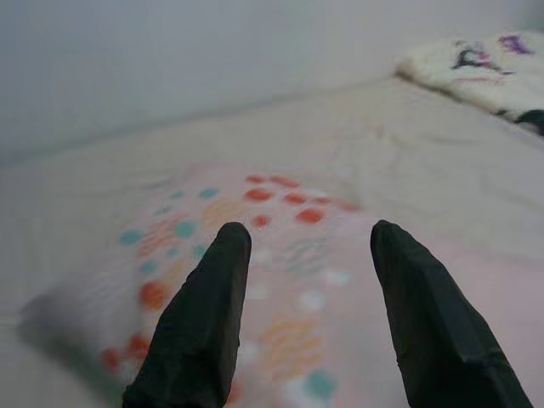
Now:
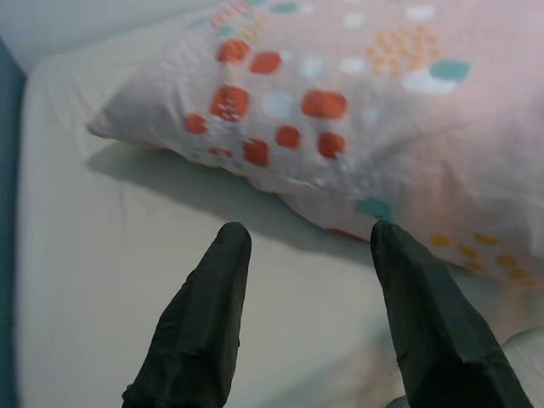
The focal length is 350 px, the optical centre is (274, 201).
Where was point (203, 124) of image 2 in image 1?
[117, 362]
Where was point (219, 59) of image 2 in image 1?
[139, 305]
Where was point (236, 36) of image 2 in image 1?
[156, 280]
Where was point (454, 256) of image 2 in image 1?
out of view
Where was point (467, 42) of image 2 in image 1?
[341, 355]
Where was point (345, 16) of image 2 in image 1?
[251, 285]
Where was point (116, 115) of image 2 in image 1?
[41, 318]
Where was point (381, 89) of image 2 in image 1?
[266, 390]
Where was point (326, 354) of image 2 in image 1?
out of view
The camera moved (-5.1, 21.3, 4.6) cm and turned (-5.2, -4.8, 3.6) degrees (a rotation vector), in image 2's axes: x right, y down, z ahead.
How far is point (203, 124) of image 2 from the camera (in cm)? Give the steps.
In image 1: (117, 362)
Lens distortion: small
Corrected for the turn = (117, 362) rotated by (5.2, 4.8, -3.6) degrees = (165, 329)
Shift in y = 329 − 124 = 205 px
Pixels from centre = 329 − 201 = 128 px
Depth = (focal length × move down − pixels from centre × move ahead) / shift = (350 × 21.3 − 128 × 4.6) / 205 = (7455 − 588.8) / 205 = 6866.2 / 205 = 33.5 cm
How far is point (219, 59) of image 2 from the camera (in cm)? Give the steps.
In image 1: (139, 305)
Lens distortion: small
Corrected for the turn = (139, 305) rotated by (5.2, 4.8, -3.6) degrees = (180, 276)
Shift in y = 276 − 59 = 217 px
Pixels from centre = 276 − 201 = 75 px
Depth = (focal length × move down − pixels from centre × move ahead) / shift = (350 × 21.3 − 75 × 4.6) / 217 = (7455 − 345) / 217 = 7110 / 217 = 32.8 cm
